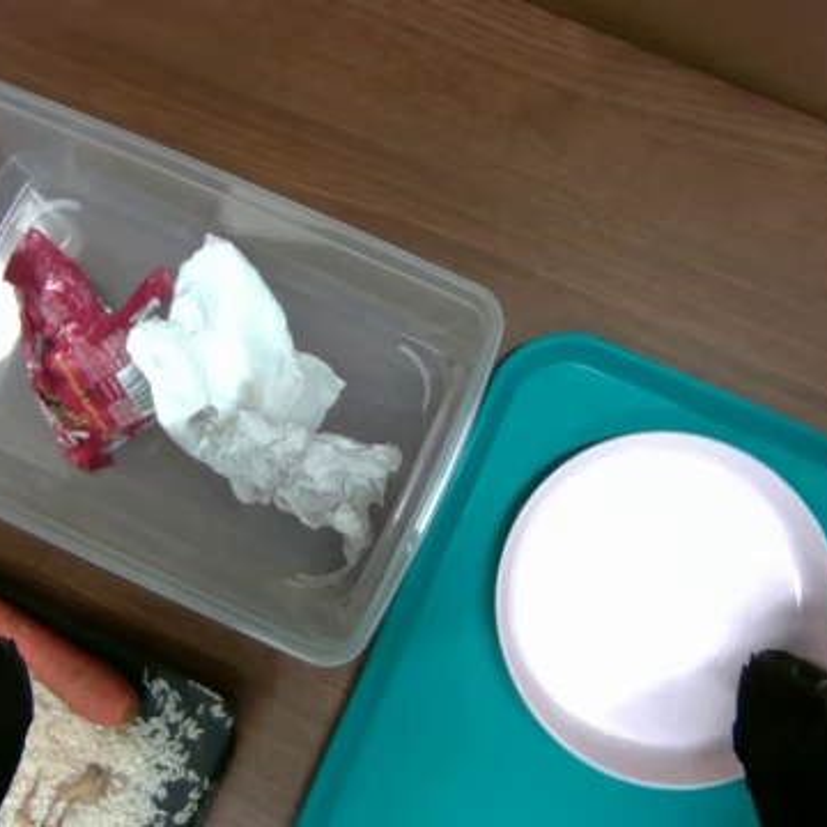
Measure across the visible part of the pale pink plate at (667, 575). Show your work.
Actual size ~ 19.0 cm
Edge pixels: (552, 733), (773, 474)
Size in pixels = sqrt((773 - 552)**2 + (733 - 474)**2) = 340 px
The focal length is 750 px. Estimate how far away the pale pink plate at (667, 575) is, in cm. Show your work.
Distance from the camera = focal length * actual size / size in pixels = 750 * 19.0 / 340 = 41.9 cm
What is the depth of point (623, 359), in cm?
42.8
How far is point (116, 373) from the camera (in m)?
0.410
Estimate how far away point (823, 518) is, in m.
0.424
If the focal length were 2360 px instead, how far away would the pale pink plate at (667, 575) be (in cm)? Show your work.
Distance from the camera = focal length * actual size / size in pixels = 2360 * 19.0 / 340 = 131.9 cm
